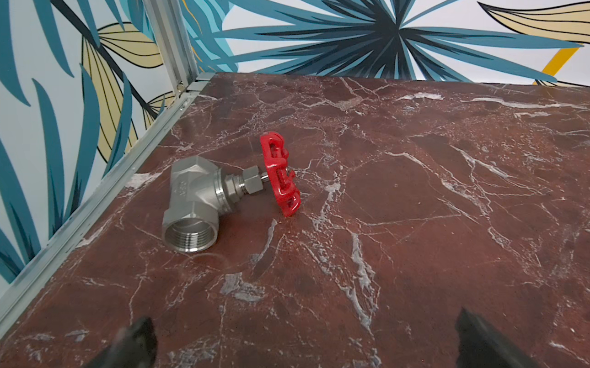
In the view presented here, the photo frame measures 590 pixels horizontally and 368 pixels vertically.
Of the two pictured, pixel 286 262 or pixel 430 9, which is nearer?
pixel 286 262

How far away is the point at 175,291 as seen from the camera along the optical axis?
223 millimetres

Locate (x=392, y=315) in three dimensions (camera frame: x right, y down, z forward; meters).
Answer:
(0.062, 0.076, 0.199)

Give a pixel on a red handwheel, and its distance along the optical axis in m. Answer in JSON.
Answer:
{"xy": [289, 202], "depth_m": 0.235}

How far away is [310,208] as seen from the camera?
0.260m

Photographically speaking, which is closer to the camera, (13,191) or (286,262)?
(286,262)

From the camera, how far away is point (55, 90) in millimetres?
306

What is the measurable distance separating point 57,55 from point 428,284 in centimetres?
38.2

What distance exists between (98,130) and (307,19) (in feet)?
0.943

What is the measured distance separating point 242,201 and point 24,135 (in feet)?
0.678

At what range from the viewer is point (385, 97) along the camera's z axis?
0.363 meters

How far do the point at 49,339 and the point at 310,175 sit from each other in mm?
210

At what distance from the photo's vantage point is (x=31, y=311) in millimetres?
223

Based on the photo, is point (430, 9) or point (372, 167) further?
point (430, 9)

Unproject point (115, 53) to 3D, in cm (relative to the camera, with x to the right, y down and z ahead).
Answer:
(-21.6, -15.0, 36.8)

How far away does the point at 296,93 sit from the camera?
0.384m

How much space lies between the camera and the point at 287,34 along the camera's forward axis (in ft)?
1.356

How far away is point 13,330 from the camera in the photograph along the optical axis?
215 mm
